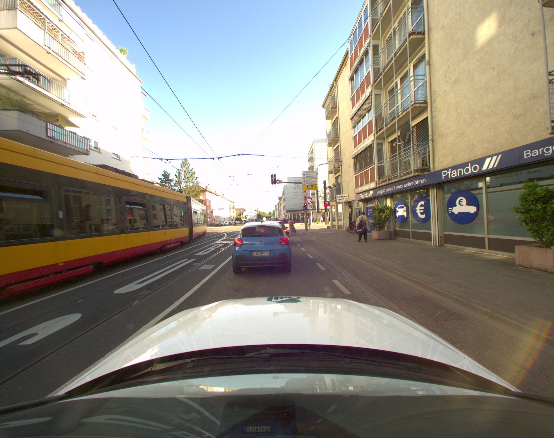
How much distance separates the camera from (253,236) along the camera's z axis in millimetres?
5726

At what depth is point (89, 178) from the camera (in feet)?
19.4

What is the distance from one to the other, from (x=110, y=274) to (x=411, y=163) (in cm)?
1160

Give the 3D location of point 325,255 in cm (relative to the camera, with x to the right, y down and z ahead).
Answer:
(184, 155, 860)

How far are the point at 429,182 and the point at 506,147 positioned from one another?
237 centimetres

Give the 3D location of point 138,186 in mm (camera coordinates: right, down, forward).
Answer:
(-5671, -1239, 8239)

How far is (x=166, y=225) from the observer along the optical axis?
10652 millimetres

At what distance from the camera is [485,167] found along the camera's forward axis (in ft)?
19.2

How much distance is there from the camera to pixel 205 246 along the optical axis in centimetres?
1245

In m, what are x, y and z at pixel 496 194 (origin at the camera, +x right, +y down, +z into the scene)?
(6.43, -0.70, 6.18)

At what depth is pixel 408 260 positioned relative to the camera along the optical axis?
249 inches

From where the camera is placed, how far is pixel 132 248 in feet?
25.2

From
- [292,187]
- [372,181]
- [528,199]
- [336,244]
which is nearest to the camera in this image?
[528,199]

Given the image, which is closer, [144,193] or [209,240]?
[144,193]

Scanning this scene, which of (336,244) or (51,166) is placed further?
(336,244)

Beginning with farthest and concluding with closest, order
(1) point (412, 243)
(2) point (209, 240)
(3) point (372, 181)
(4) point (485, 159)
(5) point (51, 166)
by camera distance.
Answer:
(2) point (209, 240) > (3) point (372, 181) > (1) point (412, 243) > (4) point (485, 159) > (5) point (51, 166)

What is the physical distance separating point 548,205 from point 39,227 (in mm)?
13171

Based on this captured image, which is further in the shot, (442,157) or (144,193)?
(144,193)

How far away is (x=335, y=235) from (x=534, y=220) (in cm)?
1110

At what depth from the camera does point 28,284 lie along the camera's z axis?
14.4ft

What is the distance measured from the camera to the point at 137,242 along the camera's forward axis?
7921 mm

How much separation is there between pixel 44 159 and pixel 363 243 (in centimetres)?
1136

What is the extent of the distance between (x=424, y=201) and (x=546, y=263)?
4.96 m
